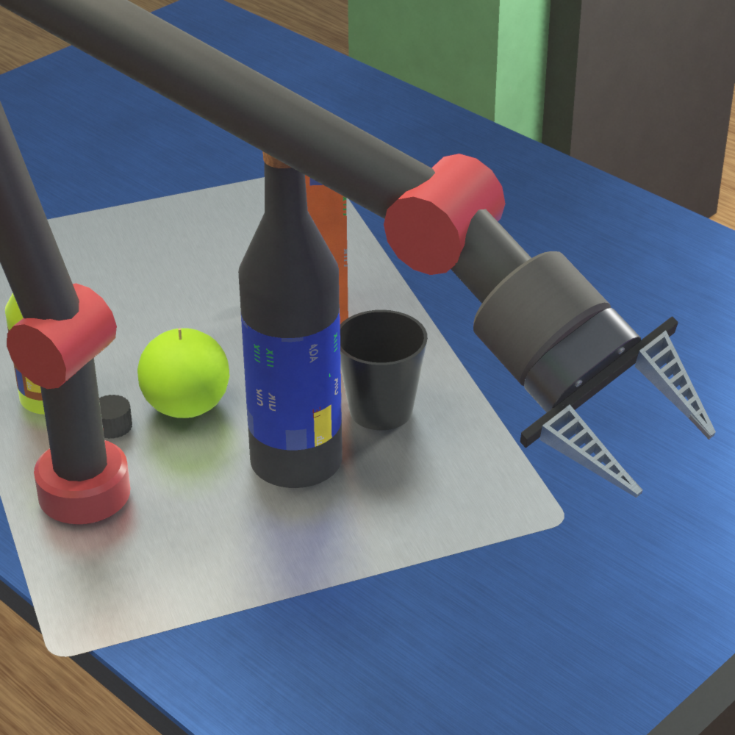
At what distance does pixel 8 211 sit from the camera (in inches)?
47.30

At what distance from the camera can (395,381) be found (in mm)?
1393

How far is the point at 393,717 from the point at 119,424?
38.0 cm

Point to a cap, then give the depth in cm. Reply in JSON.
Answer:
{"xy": [115, 416], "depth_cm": 141.6}

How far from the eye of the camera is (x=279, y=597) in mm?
1277

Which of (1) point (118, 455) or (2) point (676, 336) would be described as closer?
(1) point (118, 455)

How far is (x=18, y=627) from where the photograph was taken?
7.203 feet

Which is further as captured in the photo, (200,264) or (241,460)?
(200,264)

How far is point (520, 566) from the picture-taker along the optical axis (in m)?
1.303

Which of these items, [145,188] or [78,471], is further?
[145,188]

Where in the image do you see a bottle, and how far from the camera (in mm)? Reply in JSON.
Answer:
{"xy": [291, 339], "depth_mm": 1284}

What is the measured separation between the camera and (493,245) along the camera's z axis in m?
1.063

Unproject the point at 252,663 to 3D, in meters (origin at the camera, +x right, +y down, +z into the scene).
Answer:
(-0.083, 0.212, 1.225)

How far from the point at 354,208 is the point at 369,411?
35.2cm

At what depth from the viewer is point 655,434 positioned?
142.7 centimetres

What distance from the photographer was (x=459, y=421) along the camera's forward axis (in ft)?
4.728

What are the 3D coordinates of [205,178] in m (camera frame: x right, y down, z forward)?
(-0.167, -0.195, 1.758)

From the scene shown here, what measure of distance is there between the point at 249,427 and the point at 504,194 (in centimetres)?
48.5

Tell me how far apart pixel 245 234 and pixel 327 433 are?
14.87 inches
